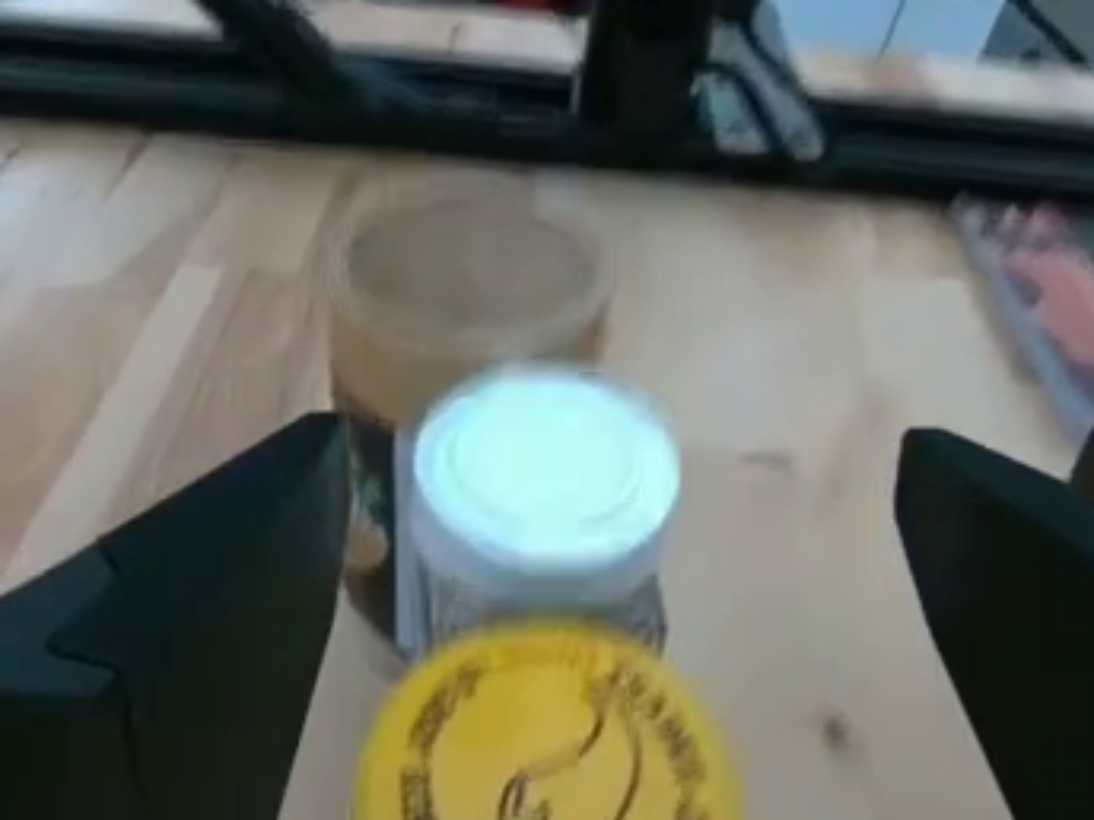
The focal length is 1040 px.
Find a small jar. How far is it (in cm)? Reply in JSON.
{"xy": [545, 478], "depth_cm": 16.7}
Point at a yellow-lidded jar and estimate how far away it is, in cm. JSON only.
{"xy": [545, 748], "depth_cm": 12.7}
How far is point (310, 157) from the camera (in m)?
0.47
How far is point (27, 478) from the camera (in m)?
0.30
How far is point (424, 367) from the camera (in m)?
0.19
